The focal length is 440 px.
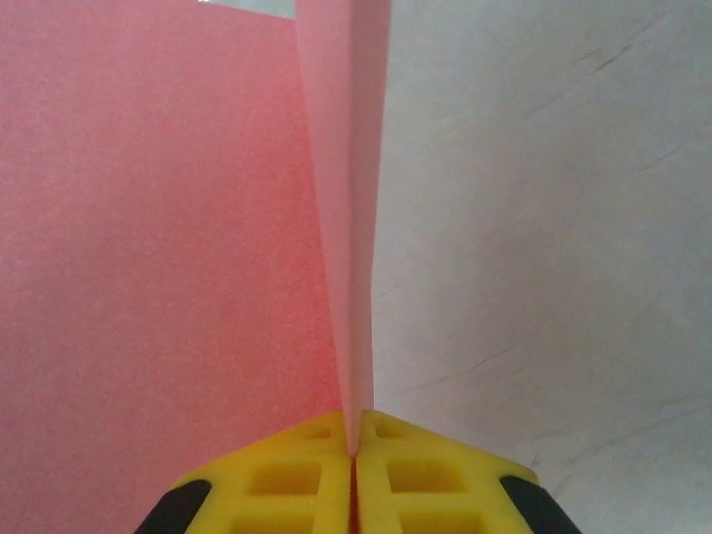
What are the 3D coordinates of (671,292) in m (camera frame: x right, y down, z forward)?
(0.077, 0.006, 0.103)

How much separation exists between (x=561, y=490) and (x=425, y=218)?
0.089 meters

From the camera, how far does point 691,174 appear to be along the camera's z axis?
0.324 ft

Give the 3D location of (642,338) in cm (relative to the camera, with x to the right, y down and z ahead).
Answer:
(7.3, 1.7, 10.7)

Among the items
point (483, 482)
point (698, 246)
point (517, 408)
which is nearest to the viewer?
point (483, 482)

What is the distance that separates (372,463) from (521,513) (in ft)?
0.073

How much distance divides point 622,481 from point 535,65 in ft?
0.370

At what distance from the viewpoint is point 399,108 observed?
0.476 ft

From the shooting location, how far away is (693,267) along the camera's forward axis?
3.93 inches

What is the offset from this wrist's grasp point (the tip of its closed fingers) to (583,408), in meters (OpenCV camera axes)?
(0.063, 0.003, 0.025)

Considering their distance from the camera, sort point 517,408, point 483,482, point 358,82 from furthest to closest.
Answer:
1. point 358,82
2. point 517,408
3. point 483,482

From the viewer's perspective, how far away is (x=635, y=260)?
0.107m

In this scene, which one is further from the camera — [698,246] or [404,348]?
[404,348]

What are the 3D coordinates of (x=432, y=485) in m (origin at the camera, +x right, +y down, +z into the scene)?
(0.014, 0.036, 0.071)

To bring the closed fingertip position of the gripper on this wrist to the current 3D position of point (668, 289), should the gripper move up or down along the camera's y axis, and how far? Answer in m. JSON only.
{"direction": "up", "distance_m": 0.030}

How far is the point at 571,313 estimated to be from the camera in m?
0.117

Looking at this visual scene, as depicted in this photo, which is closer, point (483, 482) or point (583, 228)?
point (483, 482)

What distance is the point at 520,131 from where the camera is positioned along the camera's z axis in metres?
0.121

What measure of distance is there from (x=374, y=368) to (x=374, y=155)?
77 millimetres

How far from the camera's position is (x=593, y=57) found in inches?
4.28

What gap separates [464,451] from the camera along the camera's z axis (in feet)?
0.235

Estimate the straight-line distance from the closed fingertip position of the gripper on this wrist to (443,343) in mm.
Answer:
59

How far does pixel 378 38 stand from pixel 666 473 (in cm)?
15.1

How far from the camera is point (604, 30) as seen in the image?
107mm

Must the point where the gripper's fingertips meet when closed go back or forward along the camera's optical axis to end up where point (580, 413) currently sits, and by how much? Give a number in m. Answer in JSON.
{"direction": "forward", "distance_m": 0.025}

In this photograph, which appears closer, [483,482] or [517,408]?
[483,482]
